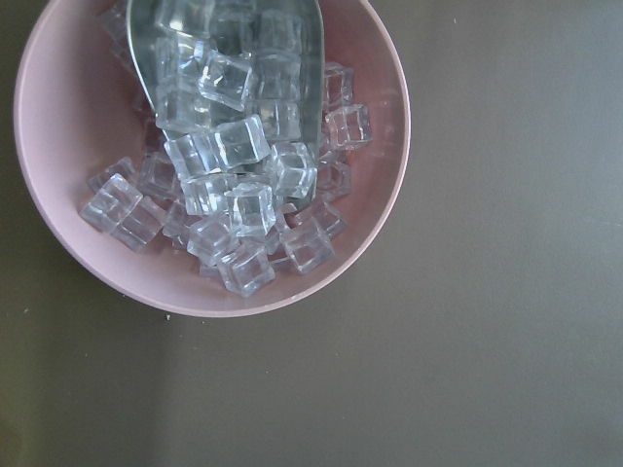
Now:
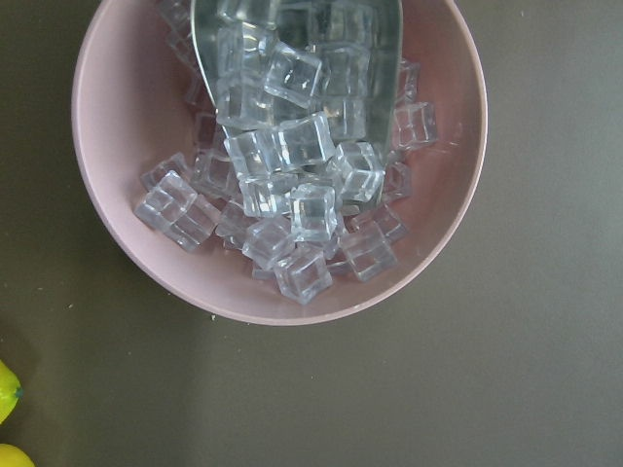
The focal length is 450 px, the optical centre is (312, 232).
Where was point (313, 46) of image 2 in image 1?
[249, 53]
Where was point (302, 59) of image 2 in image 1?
[233, 65]
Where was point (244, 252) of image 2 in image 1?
[189, 250]
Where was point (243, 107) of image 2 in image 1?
[180, 111]
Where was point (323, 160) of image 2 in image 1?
[256, 159]
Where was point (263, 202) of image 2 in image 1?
[202, 201]
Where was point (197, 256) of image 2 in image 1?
[145, 256]
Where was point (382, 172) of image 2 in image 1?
[314, 169]
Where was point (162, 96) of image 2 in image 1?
[108, 103]
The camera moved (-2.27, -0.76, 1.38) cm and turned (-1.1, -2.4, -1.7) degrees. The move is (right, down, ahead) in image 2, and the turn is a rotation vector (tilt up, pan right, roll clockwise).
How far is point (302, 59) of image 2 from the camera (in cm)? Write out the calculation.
In image 1: (233, 65)
Lens distortion: small
Without the rotation = (233, 65) rotated by (1.1, 2.4, 1.7) degrees = (257, 54)
Parallax in x = 257 - 302 = -45 px
Pixels from centre = 257 - 312 = -55 px
Depth = (focal length * move right - pixels from centre * move ahead) / parallax = (450 * (-2.27) - (-55) * 1.38) / (-45) = (-1021.5 - (-75.9)) / (-45) = -945.6 / (-45) = 21.0 cm
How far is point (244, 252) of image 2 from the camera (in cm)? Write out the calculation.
In image 1: (189, 250)
Lens distortion: small
Without the rotation = (189, 250) rotated by (1.1, 2.4, 1.7) degrees = (209, 238)
Parallax in x = 209 - 244 = -35 px
Pixels from centre = 209 - 312 = -103 px
Depth = (focal length * move right - pixels from centre * move ahead) / parallax = (450 * (-2.27) - (-103) * 1.38) / (-35) = (-1021.5 - (-142.14)) / (-35) = -879.36 / (-35) = 25.1 cm
